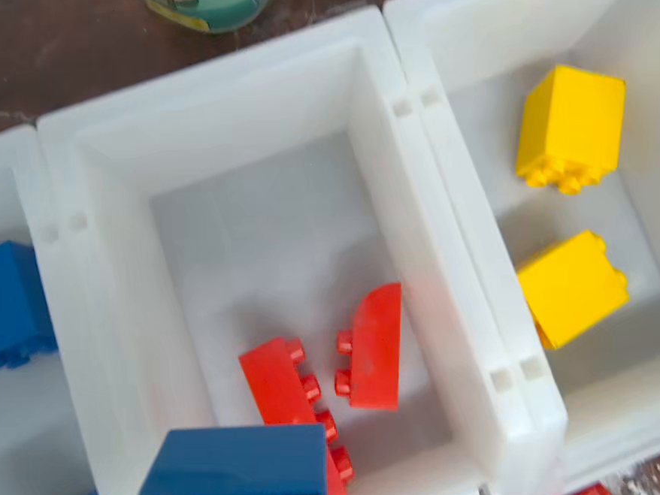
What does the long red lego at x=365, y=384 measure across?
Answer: 1.0 inches
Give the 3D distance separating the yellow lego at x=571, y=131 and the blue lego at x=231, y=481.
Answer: 7.9 inches
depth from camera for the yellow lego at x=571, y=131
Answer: 8.5 inches
